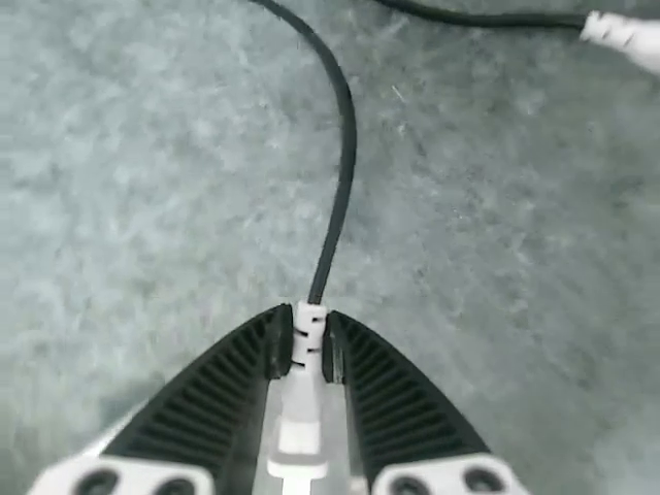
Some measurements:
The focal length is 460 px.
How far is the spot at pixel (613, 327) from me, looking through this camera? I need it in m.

around 0.174 m

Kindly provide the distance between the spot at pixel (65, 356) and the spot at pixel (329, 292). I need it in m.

around 0.123 m

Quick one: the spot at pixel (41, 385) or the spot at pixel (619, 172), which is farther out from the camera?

the spot at pixel (41, 385)

